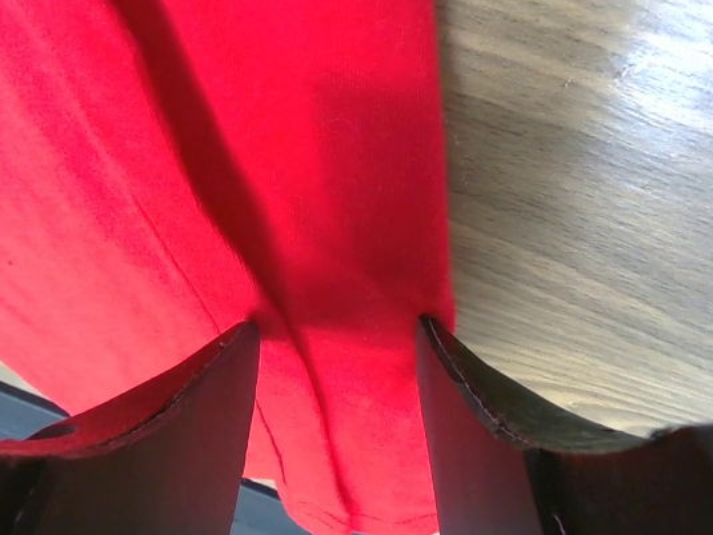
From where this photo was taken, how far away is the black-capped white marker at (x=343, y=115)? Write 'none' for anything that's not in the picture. none
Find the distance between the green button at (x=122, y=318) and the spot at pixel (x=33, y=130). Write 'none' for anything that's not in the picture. none
